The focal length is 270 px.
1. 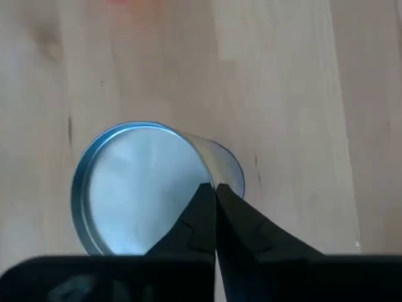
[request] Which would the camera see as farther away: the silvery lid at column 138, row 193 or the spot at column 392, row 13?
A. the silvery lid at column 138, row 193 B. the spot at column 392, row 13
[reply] B
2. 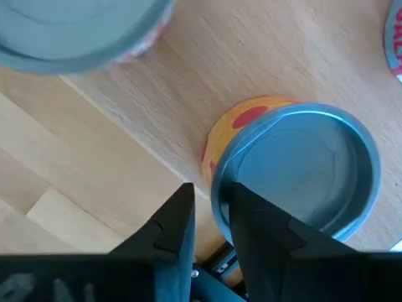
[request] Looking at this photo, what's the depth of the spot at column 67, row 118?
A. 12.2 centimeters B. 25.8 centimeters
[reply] B
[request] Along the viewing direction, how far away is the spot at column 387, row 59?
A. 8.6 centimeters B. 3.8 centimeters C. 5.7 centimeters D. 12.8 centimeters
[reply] D
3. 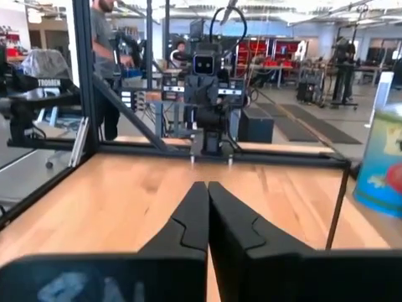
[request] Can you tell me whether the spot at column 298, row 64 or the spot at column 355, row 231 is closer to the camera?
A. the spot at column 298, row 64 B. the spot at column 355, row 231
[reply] B
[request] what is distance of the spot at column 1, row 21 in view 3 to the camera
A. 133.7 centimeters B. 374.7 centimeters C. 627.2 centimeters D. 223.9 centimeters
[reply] B
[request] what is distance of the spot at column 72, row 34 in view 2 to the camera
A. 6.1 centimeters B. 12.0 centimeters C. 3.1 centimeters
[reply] A
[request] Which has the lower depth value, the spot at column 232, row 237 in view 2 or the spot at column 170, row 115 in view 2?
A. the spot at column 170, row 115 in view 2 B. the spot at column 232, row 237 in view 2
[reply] B
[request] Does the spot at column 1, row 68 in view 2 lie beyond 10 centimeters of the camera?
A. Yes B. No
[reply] A
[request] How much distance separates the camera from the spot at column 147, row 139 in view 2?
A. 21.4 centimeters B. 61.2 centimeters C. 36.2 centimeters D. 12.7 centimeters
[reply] D
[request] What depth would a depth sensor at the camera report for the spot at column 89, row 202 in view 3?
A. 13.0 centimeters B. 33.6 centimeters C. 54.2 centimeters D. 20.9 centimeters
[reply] C
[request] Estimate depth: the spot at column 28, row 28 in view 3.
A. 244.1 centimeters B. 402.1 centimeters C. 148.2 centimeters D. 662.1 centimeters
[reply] B
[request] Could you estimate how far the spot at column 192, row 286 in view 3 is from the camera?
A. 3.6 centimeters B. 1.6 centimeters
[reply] A
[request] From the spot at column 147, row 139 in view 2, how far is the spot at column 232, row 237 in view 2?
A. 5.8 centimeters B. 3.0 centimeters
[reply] A
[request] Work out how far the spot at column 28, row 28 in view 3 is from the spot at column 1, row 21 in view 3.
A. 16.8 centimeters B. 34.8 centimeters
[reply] B
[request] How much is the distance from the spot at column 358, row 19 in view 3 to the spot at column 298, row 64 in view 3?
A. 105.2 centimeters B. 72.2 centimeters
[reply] A
